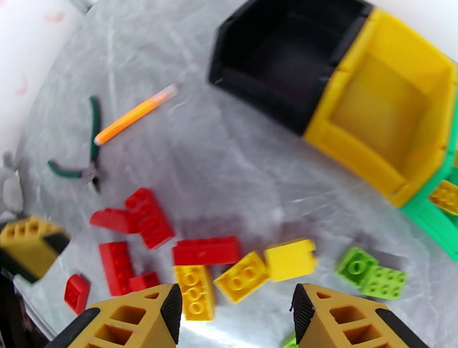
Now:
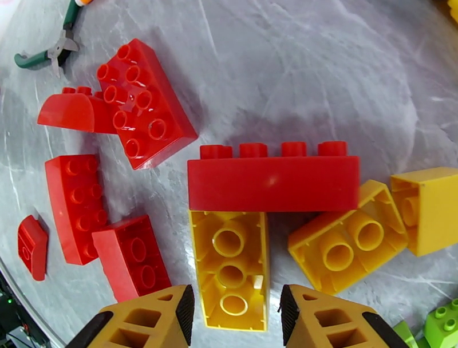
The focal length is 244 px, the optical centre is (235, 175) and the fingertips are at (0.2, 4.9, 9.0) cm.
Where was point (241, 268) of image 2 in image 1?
[198, 290]
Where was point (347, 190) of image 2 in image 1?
[232, 255]
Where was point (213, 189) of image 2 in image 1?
[182, 257]
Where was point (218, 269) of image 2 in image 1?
[187, 292]
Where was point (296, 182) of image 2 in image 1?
[212, 253]
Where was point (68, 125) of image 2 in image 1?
[113, 228]
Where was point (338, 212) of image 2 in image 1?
[231, 264]
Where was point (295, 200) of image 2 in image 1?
[212, 260]
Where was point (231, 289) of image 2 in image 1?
[194, 301]
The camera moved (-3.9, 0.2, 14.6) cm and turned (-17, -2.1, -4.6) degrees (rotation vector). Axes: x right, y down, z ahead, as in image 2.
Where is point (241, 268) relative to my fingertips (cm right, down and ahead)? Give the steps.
Match in image 1: (198, 290)
Lens distortion: too large to triangulate
Estimated depth ≈ 9.8 cm
Right of the camera ≈ 0.2 cm
Down from the camera ≈ 4.0 cm
From the fingertips = (right, down, depth) − fingertips = (0.2, 4.0, 9.8) − (0.2, 4.9, 9.0) = (0.0, -0.9, 0.8) cm
Between the fingers? maybe
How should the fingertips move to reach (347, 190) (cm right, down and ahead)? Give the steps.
Match in image 1: (232, 255)
Lens distortion: too large to triangulate
Estimated depth ≈ 7.8 cm
Right of the camera ≈ 3.9 cm
Down from the camera ≈ 0.5 cm
From the fingertips = (right, down, depth) − fingertips = (3.9, 0.5, 7.8) − (0.2, 4.9, 9.0) = (3.7, -4.4, -1.2) cm
Between the fingers? no
